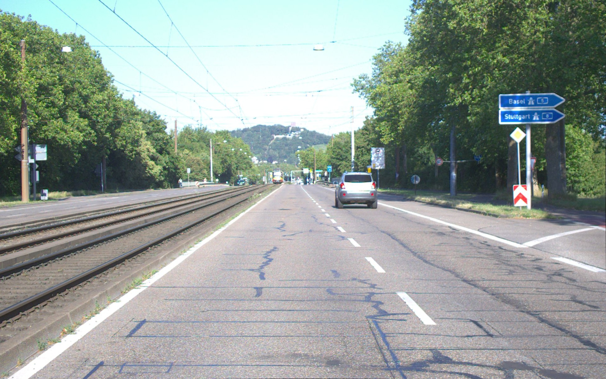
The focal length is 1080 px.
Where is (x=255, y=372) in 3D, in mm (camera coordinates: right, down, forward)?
(-351, 1442, 8400)

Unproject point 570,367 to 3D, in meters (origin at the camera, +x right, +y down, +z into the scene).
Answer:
(2.16, 1.45, 8.67)

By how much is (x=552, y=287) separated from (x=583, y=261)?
4.95m

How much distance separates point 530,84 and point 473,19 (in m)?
4.36

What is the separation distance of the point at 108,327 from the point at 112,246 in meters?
15.3

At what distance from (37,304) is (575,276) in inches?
326

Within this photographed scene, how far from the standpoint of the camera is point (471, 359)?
29.8ft

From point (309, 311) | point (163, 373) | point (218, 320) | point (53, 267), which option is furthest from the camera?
point (53, 267)

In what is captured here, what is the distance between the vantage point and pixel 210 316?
11661mm

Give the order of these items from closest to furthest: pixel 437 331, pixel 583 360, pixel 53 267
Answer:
1. pixel 583 360
2. pixel 437 331
3. pixel 53 267

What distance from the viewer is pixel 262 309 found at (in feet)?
40.3

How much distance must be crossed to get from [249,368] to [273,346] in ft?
3.14

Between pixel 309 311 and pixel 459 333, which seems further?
pixel 309 311

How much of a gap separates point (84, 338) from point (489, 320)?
4250 millimetres

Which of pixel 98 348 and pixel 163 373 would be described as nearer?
pixel 163 373

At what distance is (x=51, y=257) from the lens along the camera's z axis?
22.7 meters

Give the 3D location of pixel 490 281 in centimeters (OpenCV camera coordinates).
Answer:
(275, 139, 1567)

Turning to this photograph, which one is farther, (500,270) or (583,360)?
(500,270)

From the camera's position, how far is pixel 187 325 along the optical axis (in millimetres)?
11118

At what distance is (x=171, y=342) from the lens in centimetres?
984

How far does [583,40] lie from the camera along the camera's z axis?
4619cm

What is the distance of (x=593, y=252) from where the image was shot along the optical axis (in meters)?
21.7

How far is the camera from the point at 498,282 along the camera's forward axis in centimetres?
1571
